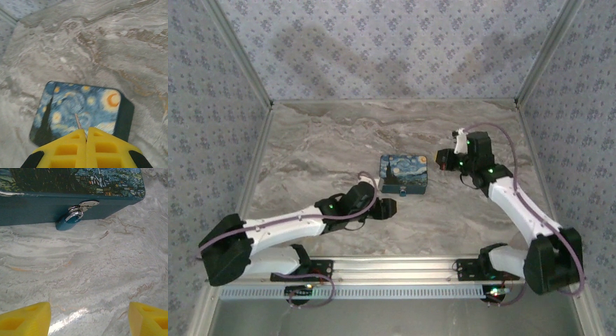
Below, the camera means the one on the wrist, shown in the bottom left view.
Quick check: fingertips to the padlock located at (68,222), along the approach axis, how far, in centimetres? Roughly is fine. ~10 cm.
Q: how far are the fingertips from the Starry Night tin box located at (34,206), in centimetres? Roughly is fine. ~10 cm.
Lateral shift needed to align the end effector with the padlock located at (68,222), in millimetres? 26 mm to the left.
